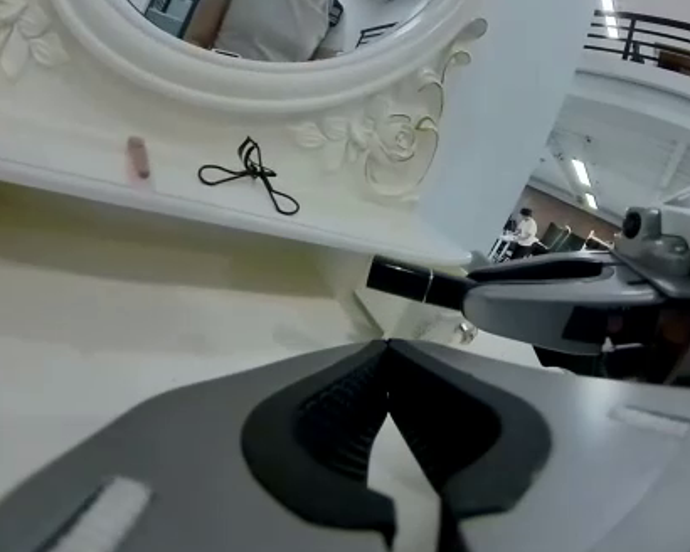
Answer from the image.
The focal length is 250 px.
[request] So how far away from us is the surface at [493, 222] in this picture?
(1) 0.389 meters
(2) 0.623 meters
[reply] (2) 0.623 meters
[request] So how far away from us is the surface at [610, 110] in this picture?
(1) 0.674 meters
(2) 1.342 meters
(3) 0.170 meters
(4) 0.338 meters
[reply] (2) 1.342 meters
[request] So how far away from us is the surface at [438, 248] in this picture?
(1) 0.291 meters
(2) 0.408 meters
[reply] (1) 0.291 meters
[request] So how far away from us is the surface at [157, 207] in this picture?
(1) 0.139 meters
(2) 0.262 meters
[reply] (1) 0.139 meters
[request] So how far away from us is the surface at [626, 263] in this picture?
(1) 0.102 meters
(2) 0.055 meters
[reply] (1) 0.102 meters
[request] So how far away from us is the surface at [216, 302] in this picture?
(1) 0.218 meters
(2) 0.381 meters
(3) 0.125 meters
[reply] (1) 0.218 meters
